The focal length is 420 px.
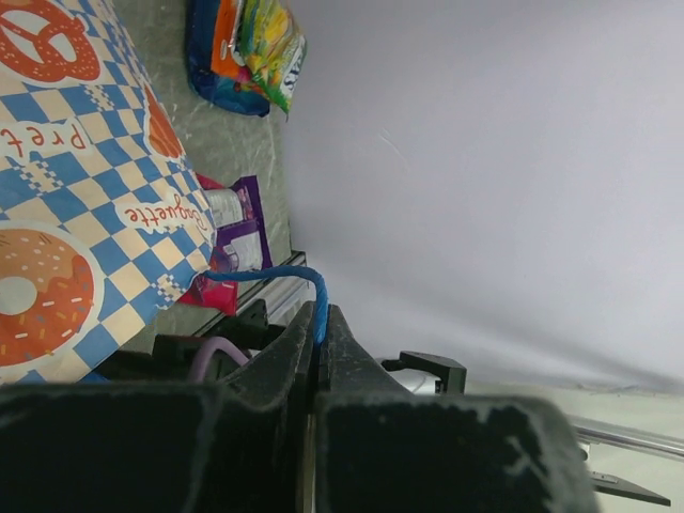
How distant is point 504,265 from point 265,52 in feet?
1.885

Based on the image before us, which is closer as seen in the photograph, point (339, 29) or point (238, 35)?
point (238, 35)

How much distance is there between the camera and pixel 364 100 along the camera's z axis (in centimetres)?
77.1

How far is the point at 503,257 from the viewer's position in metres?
0.811

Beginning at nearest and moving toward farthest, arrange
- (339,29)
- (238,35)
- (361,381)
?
(361,381) < (238,35) < (339,29)

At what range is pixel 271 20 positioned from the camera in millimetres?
534

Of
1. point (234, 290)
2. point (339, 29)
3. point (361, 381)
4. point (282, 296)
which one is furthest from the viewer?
point (282, 296)

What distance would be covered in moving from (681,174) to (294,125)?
67.2cm

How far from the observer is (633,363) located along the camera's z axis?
825mm

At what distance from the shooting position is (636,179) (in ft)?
2.228

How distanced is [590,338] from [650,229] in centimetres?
24.3

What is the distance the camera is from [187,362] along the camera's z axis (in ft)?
0.990

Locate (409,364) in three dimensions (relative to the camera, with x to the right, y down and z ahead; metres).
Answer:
(0.073, 0.111, 0.442)

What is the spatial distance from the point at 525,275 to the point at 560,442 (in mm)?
853

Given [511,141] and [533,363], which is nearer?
[511,141]

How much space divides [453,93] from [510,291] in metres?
0.397

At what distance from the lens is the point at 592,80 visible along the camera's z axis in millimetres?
639

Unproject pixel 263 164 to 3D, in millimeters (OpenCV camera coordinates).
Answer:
(-141, -174, 761)

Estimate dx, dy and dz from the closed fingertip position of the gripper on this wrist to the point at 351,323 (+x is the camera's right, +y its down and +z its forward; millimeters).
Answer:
(23, 132, 844)

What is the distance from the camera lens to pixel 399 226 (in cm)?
85.4

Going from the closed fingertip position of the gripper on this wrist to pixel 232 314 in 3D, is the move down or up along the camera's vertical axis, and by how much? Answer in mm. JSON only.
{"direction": "down", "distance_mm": 68}

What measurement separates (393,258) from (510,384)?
1.280 feet

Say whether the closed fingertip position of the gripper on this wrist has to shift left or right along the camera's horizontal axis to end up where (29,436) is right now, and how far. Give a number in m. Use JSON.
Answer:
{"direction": "left", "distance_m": 0.025}

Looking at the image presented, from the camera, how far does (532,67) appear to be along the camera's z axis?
659mm

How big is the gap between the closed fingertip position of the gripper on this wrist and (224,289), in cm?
49.3

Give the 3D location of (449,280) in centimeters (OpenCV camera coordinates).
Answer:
(22.5, 4.4, 86.9)

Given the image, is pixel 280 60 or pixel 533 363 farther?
pixel 533 363
